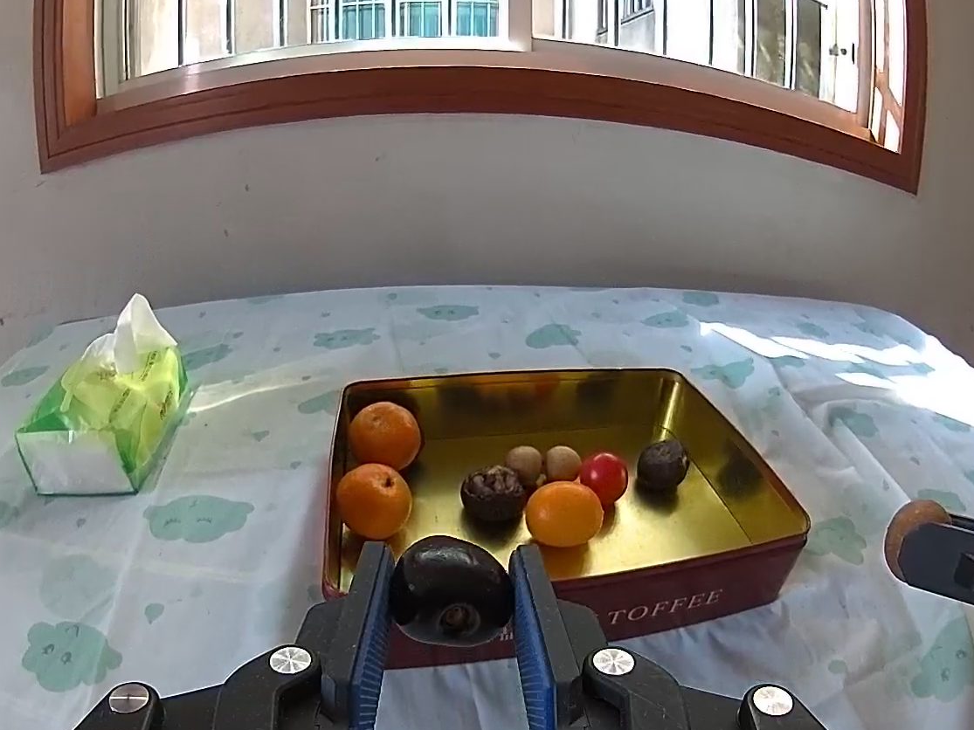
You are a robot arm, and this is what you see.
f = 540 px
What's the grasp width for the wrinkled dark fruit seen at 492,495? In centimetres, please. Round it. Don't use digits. Four centimetres
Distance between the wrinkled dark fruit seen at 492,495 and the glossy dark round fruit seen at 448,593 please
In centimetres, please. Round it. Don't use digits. Eighteen centimetres
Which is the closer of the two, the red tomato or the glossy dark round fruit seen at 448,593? The glossy dark round fruit
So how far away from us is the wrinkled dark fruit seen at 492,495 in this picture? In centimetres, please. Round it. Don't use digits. Twenty-nine centimetres
